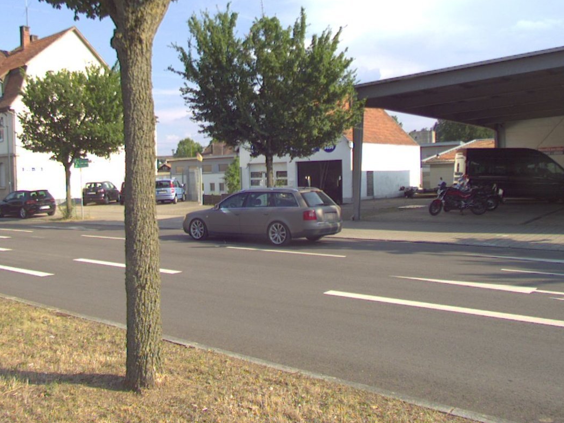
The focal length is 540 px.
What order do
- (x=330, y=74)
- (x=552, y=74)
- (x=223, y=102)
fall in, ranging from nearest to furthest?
(x=330, y=74) < (x=223, y=102) < (x=552, y=74)

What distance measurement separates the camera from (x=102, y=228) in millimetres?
21006

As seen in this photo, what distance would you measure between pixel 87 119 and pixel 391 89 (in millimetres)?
13757

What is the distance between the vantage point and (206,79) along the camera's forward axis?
59.5 ft

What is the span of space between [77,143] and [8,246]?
10087 mm

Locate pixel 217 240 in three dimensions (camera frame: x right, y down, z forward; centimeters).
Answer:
(-177, 75, 1457)

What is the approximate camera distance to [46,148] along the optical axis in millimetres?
24664

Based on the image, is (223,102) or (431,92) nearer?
(223,102)

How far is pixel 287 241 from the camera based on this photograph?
13.5 m

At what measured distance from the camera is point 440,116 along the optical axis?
27.4 metres

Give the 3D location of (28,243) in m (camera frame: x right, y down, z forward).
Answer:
(-7.48, 0.93, 15.20)

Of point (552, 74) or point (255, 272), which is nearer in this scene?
point (255, 272)

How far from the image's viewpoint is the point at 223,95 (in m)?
18.0

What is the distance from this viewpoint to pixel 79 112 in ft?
75.6

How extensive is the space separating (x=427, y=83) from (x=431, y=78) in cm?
21

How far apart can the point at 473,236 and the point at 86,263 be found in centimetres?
995

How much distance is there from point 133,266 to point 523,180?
22.3m

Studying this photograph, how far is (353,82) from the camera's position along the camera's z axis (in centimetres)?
1800

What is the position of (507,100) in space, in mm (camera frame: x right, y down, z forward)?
(9749, -4739, 24757)

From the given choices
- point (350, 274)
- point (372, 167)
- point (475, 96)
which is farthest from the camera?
point (372, 167)

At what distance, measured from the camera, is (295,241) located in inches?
509

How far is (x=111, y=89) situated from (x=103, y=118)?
1.30 metres

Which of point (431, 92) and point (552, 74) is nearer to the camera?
point (552, 74)
